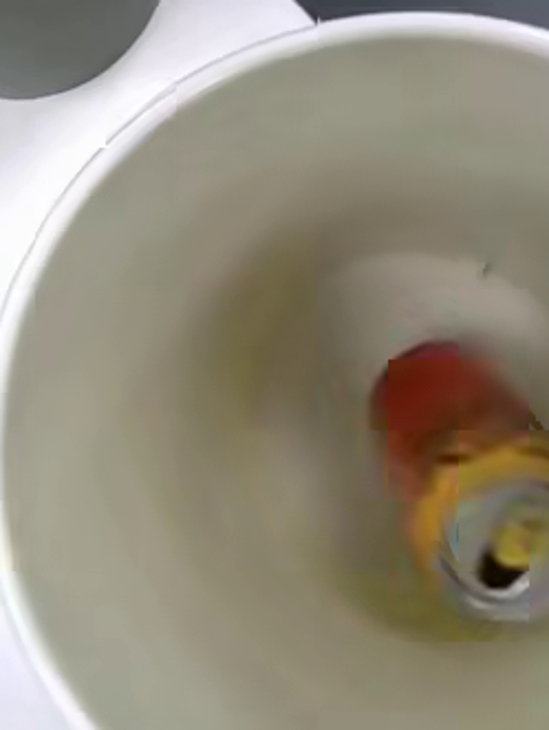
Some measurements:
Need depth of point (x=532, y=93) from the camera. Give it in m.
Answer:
0.227 m
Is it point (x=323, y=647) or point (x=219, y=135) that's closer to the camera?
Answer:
point (x=219, y=135)
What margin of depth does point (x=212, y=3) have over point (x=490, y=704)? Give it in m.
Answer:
0.171 m
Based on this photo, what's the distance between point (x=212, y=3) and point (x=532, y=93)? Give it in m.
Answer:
0.278 m
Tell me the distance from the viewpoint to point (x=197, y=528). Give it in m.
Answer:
0.335 m
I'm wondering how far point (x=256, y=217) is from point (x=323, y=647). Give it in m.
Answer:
0.160 m
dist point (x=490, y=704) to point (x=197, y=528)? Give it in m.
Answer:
0.120 m
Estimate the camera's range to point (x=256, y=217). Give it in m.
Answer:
0.313 m
